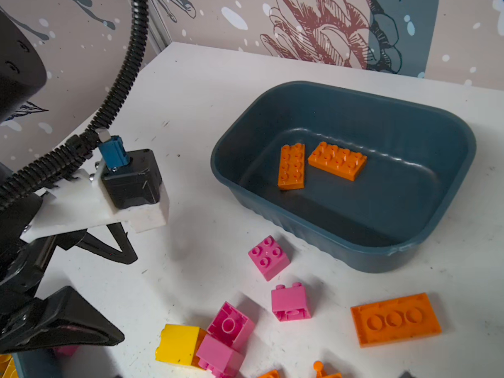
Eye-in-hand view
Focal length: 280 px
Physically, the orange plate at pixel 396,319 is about 0.064 m in length.
